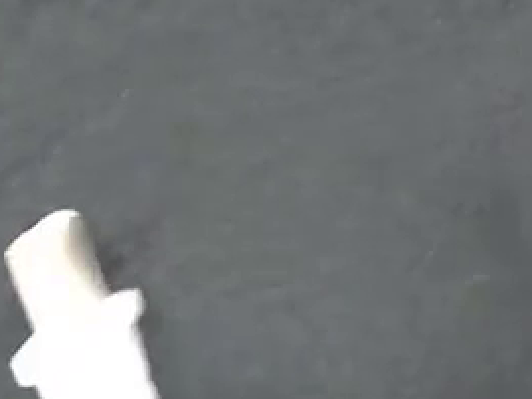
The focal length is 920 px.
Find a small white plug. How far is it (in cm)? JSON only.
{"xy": [83, 349], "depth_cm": 13.8}
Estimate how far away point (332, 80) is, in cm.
15.6
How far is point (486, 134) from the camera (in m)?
0.165
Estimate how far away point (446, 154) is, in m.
0.163
